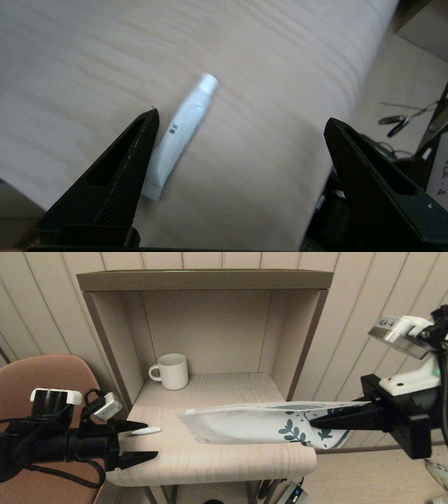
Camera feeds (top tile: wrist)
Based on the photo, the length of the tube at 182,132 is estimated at 77 mm.
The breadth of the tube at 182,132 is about 14 mm.
